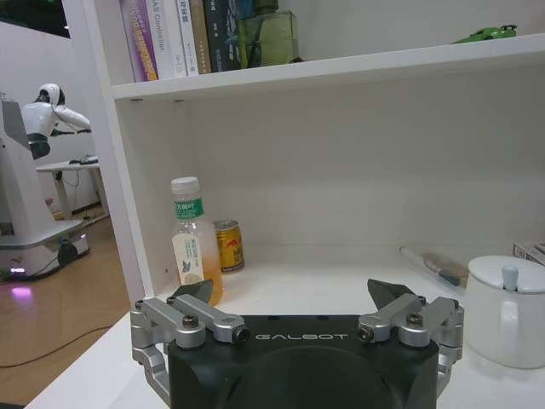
Depth estimate for the spot at pixel 63,270, please. Tell me briefly.
=> Roughly 256.5 centimeters from the viewpoint.
Depth reading at the spot at pixel 122,377? Answer in a sentence.
=> Its depth is about 39.4 centimeters.
Compute the depth of the spot at pixel 28,70 in camera coordinates. Answer in a sentence.
=> I'd say 354.8 centimeters.
Distance of the spot at pixel 28,70 relative to the spot at pixel 122,377? Tell me briefly.
=> About 433.2 centimeters.
In terms of depth, which comes first from the camera: the spot at pixel 22,68 or the spot at pixel 514,19? Answer in a sentence.
=> That's the spot at pixel 514,19.
What's the distance from my viewpoint to the spot at pixel 493,192? Tell me briefly.
=> Depth: 62.6 centimeters.
